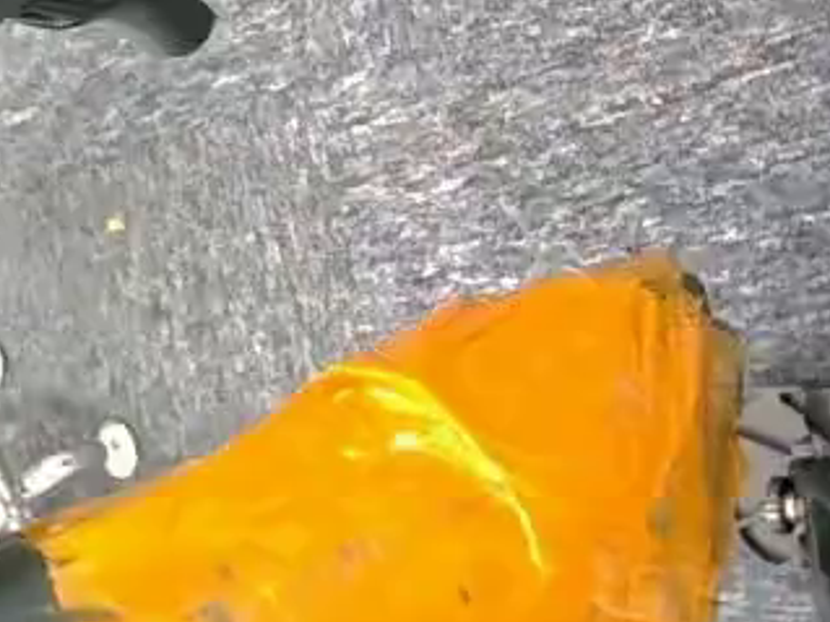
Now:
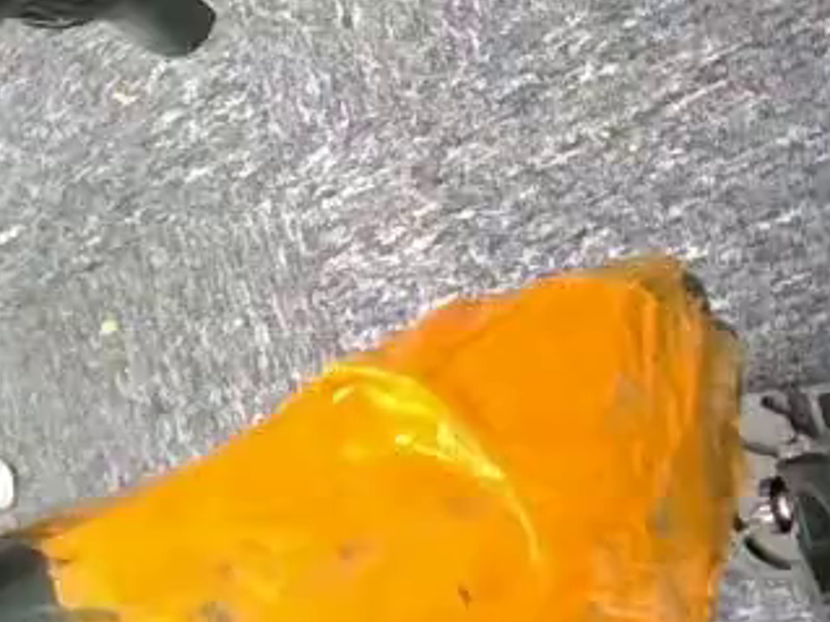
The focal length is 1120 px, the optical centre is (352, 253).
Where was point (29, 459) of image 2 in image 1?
[21, 344]
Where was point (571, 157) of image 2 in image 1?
[618, 119]
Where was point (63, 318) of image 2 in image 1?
[71, 208]
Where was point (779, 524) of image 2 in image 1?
[783, 523]
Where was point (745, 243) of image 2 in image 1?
[786, 233]
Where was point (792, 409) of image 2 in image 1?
[810, 409]
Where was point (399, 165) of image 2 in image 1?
[437, 101]
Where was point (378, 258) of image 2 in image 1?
[403, 194]
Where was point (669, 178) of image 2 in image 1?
[718, 155]
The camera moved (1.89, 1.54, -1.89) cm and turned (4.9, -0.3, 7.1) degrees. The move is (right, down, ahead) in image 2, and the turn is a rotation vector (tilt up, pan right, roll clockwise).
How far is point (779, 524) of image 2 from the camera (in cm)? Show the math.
Same point in image 1: (783, 523)
Lens distortion: small
Corrected for the turn = (783, 523) rotated by (-4.9, 0.3, -7.1) degrees = (836, 569)
Parallax in x = 836 - 779 = 57 px
Pixels from centre = 836 - 352 = 484 px
Depth = (focal length * move right - pixels from centre * move ahead) / parallax = (1120 * 1.89 - 484 * (-1.89)) / 57 = (2116.8 - (-914.76)) / 57 = 3031.56 / 57 = 53.2 cm
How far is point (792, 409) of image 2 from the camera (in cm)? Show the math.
Same point in image 1: (810, 409)
Lens distortion: small
Corrected for the turn = (810, 409) rotated by (-4.9, 0.3, -7.1) degrees = (845, 449)
Parallax in x = 845 - 792 = 53 px
Pixels from centre = 845 - 352 = 493 px
Depth = (focal length * move right - pixels from centre * move ahead) / parallax = (1120 * 1.89 - 493 * (-1.89)) / 53 = (2116.8 - (-931.77)) / 53 = 3048.57 / 53 = 57.5 cm
